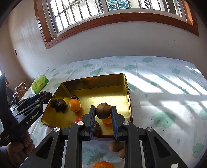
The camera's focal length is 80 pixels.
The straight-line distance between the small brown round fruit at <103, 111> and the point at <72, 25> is 865 millimeters.
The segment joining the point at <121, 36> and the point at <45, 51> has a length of 907 millimeters.
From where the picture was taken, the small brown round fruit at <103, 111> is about 111 millimeters away.
